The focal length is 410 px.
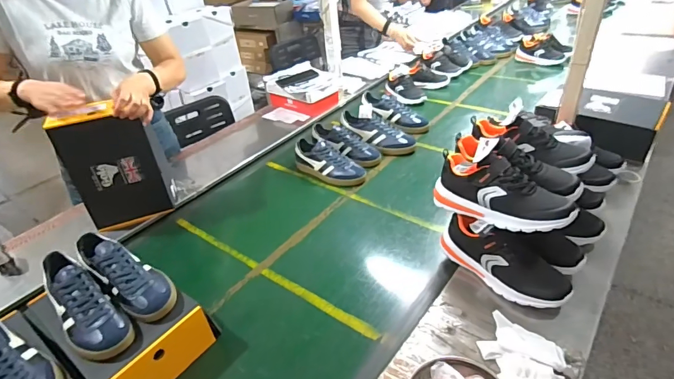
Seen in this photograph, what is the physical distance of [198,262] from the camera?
1.246m

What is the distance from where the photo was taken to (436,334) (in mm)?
766

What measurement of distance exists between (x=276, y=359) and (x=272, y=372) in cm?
2.6

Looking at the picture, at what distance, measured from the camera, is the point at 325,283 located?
93.5 centimetres

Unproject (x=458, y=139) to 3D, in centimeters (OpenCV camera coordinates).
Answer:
(27.6, -11.3, 92.8)

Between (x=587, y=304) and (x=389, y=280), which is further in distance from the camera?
(x=389, y=280)

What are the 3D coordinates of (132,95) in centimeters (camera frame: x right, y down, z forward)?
(-50.5, -23.2, 101.2)

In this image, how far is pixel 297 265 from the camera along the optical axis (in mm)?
978

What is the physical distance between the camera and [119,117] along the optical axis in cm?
99.5

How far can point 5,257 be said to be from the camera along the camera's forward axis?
1.013 metres

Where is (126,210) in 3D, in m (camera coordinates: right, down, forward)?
(-0.577, 0.059, 1.125)

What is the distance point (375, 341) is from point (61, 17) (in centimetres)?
111.7

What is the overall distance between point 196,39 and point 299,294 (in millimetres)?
1277

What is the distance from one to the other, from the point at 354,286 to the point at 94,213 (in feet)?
2.347

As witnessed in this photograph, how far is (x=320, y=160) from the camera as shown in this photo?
1267 mm

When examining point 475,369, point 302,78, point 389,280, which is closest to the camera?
point 475,369

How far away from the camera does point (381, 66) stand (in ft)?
6.993

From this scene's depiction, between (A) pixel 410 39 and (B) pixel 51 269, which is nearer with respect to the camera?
(B) pixel 51 269

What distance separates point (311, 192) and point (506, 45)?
5.034 ft

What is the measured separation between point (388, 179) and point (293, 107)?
623mm

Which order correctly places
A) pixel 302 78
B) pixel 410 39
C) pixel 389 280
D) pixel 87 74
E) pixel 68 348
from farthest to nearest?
pixel 410 39
pixel 302 78
pixel 87 74
pixel 389 280
pixel 68 348

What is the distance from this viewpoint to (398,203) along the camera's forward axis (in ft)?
3.732

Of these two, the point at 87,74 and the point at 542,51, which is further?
the point at 542,51
